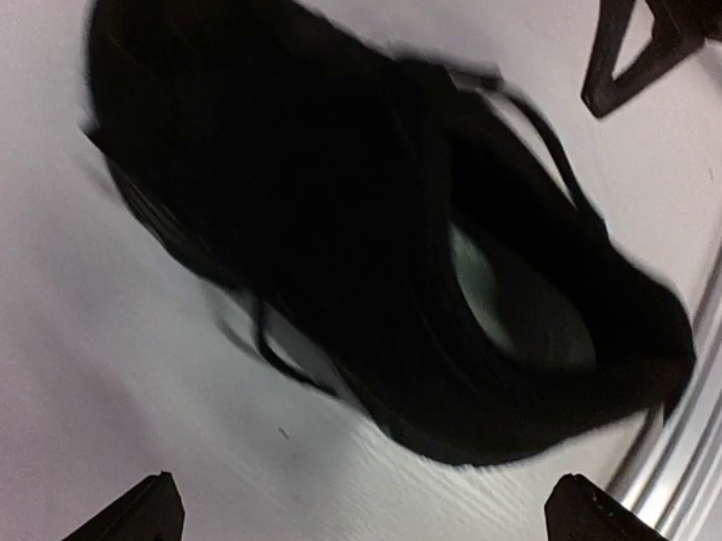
<question>What's the camera's distance to point (230, 115)?
Options: 66.0 cm | 30.1 cm | 13.7 cm | 144.8 cm</question>
<answer>13.7 cm</answer>
<question>Determine whether point (654, 165) or point (141, 491) is closer to the camera.
Options: point (654, 165) | point (141, 491)</question>
<answer>point (141, 491)</answer>
<question>How far would I have to move to get from point (389, 25) to point (654, 165) in a straight line?
Options: 36.2 cm | 20.5 cm</question>
<answer>20.5 cm</answer>
<question>Let me know the depth of point (389, 25).
Options: 15.8 cm | 23.3 cm</question>
<answer>23.3 cm</answer>
<question>What's the z-distance of point (556, 171) from the camera?
Options: 76.0 cm | 23.8 cm | 42.6 cm</question>
<answer>23.8 cm</answer>
